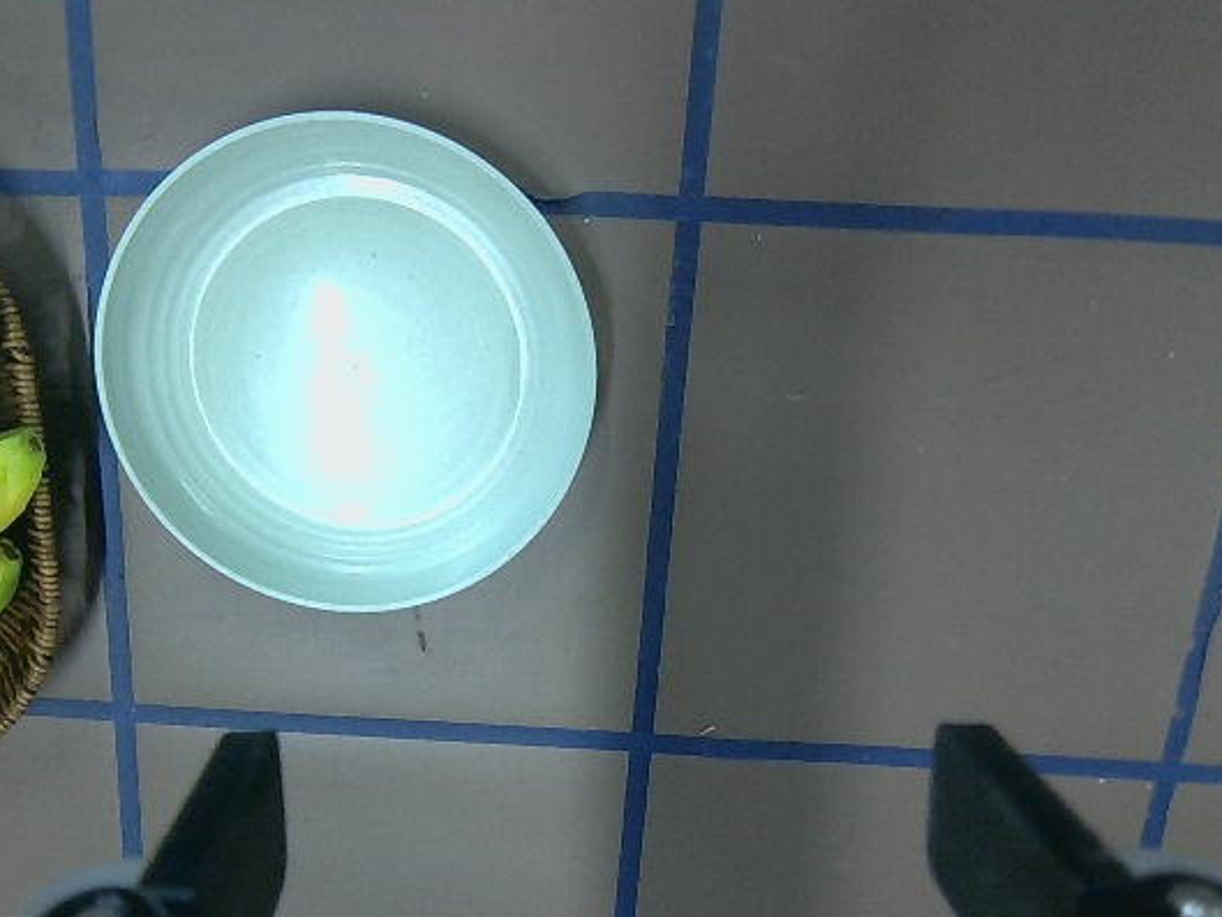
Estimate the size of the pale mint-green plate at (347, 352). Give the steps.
Physical span ~ 19.5 cm
Edges: (95, 362), (594, 362)
Apparent span = 594 - 95 = 499 px
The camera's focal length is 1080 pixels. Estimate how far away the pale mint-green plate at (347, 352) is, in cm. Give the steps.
Distance from the camera = focal length * physical span / apparent span = 1080 * 19.5 / 499 = 42.2 cm
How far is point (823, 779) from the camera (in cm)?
49.5
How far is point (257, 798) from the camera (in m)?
0.131
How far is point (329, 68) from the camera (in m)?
0.413
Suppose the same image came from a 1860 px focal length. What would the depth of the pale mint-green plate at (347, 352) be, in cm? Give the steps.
Distance from the camera = focal length * physical span / apparent span = 1860 * 19.5 / 499 = 72.7 cm
